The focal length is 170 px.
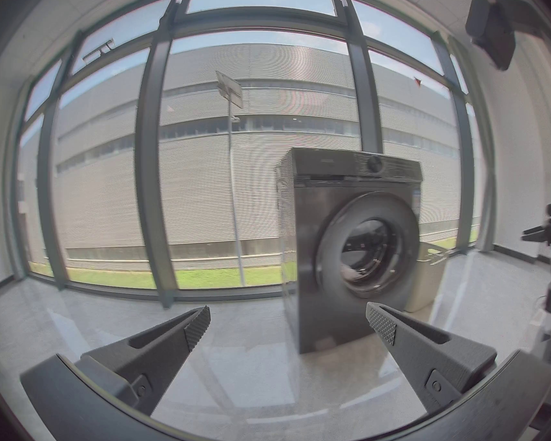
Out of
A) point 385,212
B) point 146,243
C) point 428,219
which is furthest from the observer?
point 428,219

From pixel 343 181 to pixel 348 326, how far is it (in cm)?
61.4

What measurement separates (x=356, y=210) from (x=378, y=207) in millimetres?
101

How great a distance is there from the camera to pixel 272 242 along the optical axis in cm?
113.5

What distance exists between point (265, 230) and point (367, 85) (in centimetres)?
125.2

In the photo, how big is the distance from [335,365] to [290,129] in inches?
51.56

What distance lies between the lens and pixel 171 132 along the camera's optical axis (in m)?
0.948

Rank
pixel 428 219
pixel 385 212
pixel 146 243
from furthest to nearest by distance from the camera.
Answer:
pixel 428 219 > pixel 146 243 > pixel 385 212

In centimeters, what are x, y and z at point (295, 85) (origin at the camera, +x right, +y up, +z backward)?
(12.2, 93.3, -97.0)

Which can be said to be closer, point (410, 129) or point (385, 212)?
point (385, 212)

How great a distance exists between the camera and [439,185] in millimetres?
1209

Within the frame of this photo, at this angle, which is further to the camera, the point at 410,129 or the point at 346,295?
the point at 410,129

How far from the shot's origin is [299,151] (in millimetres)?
489

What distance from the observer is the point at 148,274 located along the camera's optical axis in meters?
1.049

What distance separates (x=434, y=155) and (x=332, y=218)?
161.6cm

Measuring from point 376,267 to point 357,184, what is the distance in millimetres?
411

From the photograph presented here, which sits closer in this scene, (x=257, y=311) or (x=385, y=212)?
(x=385, y=212)

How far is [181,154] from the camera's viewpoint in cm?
98.1

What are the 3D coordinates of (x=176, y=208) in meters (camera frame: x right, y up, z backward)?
(-0.655, 0.077, -1.033)

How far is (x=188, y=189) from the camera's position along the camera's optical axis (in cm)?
102.3

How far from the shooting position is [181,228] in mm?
1055

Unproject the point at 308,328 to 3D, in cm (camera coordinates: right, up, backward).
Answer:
(12.6, -43.1, -59.3)

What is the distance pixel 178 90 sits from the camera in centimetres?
90.0
